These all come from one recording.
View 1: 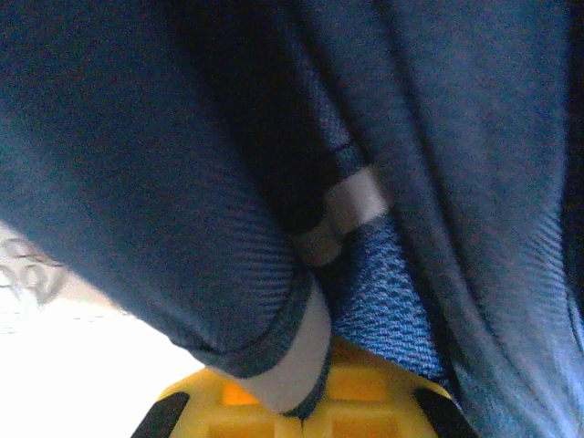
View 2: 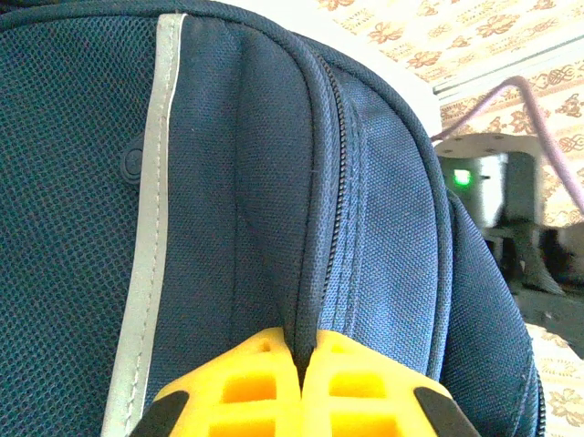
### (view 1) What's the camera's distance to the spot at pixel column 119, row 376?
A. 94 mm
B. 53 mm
A

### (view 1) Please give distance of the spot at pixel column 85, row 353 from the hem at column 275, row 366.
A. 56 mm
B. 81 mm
A

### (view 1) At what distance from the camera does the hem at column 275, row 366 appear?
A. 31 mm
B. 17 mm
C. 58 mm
C

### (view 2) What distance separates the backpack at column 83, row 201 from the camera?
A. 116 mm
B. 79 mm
A

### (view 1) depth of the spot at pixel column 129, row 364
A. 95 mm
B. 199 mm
A

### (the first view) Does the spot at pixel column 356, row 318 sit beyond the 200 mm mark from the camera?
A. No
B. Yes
A

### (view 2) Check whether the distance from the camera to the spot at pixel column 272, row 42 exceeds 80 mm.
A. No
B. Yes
B

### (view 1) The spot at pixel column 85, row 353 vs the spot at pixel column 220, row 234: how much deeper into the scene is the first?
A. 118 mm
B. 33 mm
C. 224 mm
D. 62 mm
B

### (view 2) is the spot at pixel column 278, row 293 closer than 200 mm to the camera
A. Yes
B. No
A

